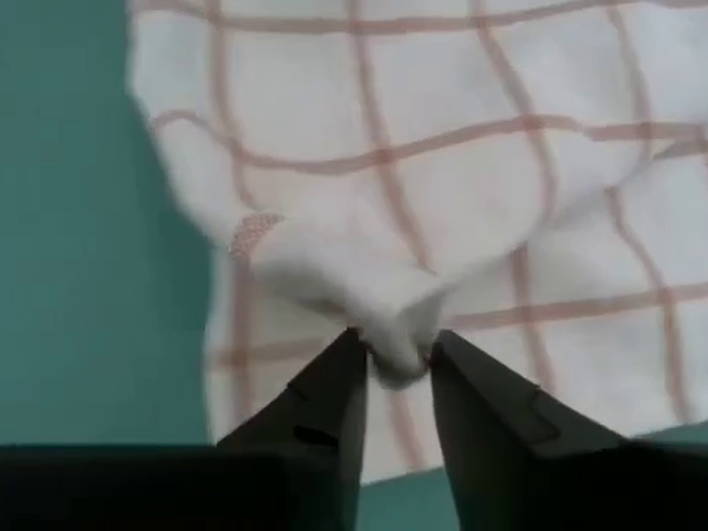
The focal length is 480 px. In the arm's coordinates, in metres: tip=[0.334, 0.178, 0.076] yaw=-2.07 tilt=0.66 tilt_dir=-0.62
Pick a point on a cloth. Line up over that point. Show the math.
Cloth: at (509, 170)
Spot straight below the gripper: (395, 350)
Offset right in the image ~ 0.057 m
Offset up in the image ~ 0.077 m
Image right, in the arm's axes = (cos(yaw), sin(yaw)) = (cos(-2.07), sin(-2.07)) = (-0.479, -0.878)
Image up, in the arm's axes = (-sin(yaw), cos(yaw)) = (0.878, -0.479)
Move = offset right * image right + offset up * image up = 0.057 * (-0.479, -0.878) + 0.077 * (0.878, -0.479) = (0.040, -0.087) m
New position = tip + move = (0.334, 0.178) + (0.040, -0.087) = (0.374, 0.091) m
Length of the move = sqrt(0.040**2 + (-0.087)**2) = 0.096 m
Already lined up (within 0.02 m)? 0.096 >= 0.02, so no
